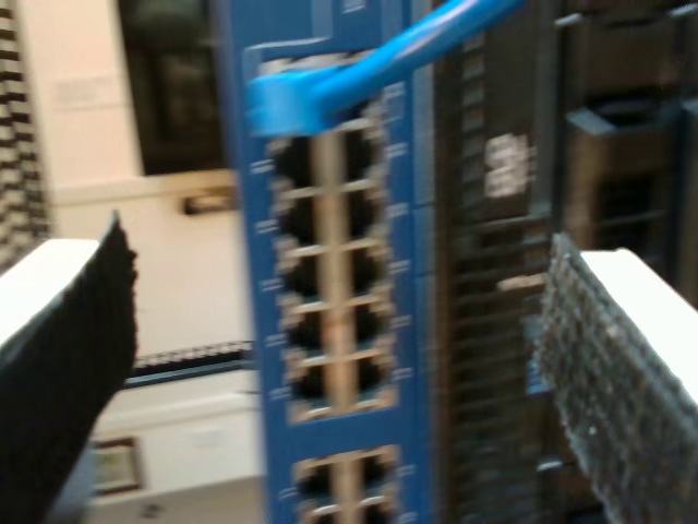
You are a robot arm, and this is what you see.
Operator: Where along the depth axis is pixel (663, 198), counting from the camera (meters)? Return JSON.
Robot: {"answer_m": 0.163}
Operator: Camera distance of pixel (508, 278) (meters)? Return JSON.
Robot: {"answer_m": 0.168}
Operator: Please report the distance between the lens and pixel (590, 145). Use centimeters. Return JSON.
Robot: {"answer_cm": 15.8}
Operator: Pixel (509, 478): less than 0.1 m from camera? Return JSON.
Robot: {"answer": false}
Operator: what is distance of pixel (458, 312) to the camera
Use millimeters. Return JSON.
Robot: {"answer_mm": 171}
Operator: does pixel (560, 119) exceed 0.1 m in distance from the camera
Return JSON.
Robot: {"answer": true}
